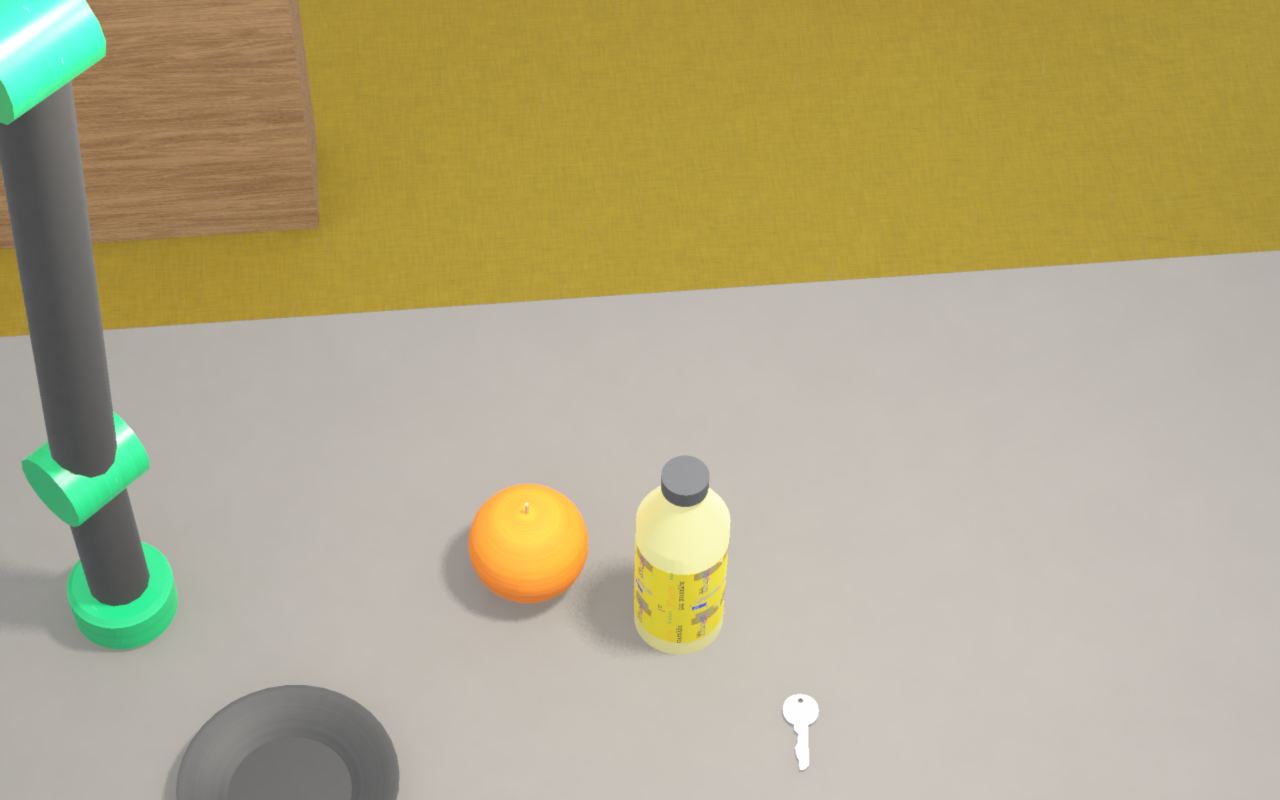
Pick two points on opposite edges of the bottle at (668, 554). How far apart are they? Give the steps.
Physical span ≈ 5.9 cm
Edge pixels: (635, 553), (727, 557)
Span in pixels = √((727 - 635)² + (557 - 553)²) = 92 px
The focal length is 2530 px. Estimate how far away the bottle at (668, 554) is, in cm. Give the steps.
Distance = focal length · physical span / span in pixels = 2530 · 5.9 / 92 = 162.2 cm
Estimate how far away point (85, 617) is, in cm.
165.8
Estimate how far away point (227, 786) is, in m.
1.62
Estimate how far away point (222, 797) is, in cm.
161.1
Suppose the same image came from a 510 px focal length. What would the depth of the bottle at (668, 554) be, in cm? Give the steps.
Distance = focal length · physical span / span in pixels = 510 · 5.9 / 92 = 32.7 cm
